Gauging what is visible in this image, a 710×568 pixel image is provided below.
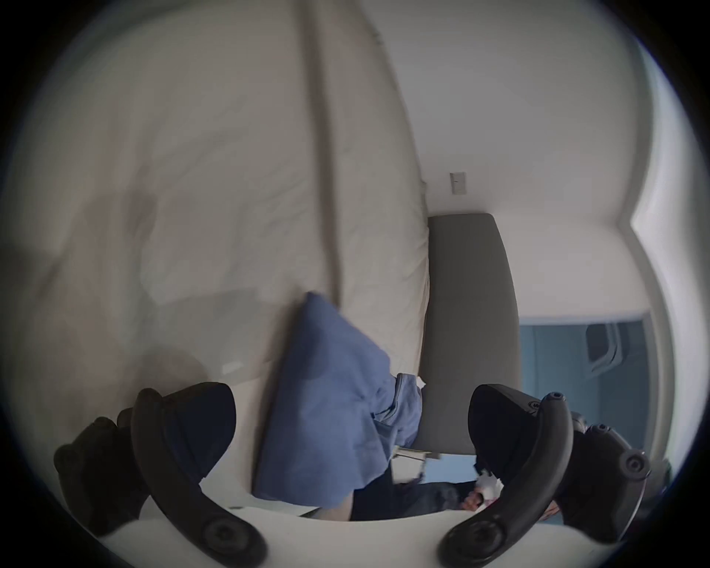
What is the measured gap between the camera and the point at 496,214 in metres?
1.288

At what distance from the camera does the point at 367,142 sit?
276 millimetres

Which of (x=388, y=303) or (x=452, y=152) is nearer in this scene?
(x=388, y=303)

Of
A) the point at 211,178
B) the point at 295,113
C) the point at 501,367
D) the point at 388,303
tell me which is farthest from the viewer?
the point at 501,367

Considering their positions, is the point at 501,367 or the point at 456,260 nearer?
the point at 501,367

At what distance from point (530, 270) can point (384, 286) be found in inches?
54.35

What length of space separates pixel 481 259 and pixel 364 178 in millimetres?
1141

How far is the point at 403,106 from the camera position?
739 mm

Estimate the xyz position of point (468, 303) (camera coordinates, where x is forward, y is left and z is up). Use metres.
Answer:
(0.995, -0.590, -0.095)

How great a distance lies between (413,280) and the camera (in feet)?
2.004

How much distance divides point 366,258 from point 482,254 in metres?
1.180

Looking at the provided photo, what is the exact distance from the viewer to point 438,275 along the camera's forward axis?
1.172 meters

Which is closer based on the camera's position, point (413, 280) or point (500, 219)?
point (413, 280)

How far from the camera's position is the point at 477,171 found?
1090mm

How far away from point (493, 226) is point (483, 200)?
0.658 feet

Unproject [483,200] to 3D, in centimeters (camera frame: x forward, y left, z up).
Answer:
(123.5, -91.1, 60.0)

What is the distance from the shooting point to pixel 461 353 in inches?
33.95

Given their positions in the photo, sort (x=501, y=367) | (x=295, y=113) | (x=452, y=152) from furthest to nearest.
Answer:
1. (x=452, y=152)
2. (x=501, y=367)
3. (x=295, y=113)

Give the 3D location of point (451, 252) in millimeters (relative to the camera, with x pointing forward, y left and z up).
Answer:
(1242, -612, 209)

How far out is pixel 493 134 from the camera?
0.849m

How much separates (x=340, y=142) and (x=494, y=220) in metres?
1.535

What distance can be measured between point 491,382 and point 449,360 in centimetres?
22.5

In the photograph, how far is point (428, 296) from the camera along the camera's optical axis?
41.43 inches
